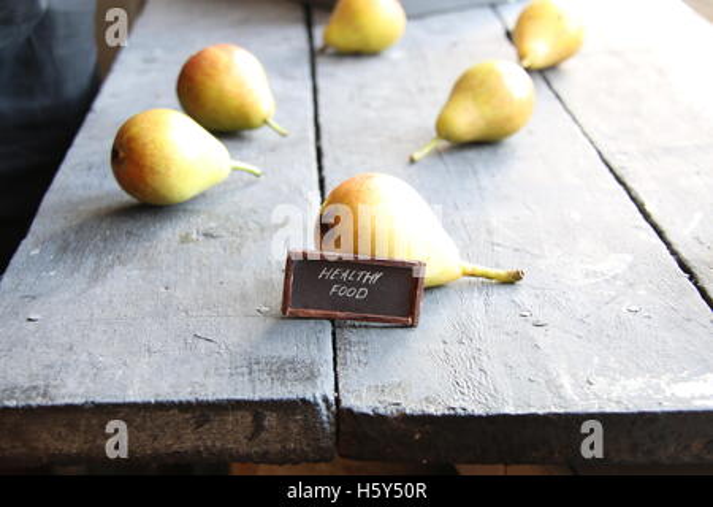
Q1. Tell me the distance from the viewpoint to the pear at (393, 228). Tell me briefly.
A1. Estimated at 69.8 centimeters.

Q2. For this image, determine the depth of the pear stem at (493, 273). Tell me briefly.
A2. 71.4 centimeters or so.

Q3. I'd like to know the distance between the wooden sign frame at (355, 262) and the pear stem at (493, 273). Tell me briefly.
A3. Roughly 8.7 centimeters in a straight line.

